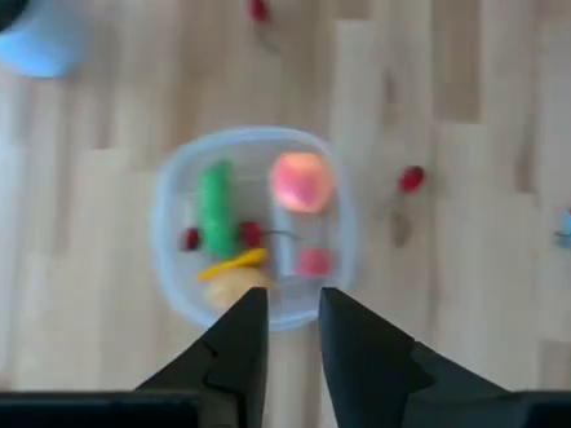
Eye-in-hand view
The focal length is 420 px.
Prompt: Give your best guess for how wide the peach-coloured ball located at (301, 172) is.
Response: Approx. 0.052 m

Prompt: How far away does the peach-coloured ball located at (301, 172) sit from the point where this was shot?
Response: Approx. 0.340 m

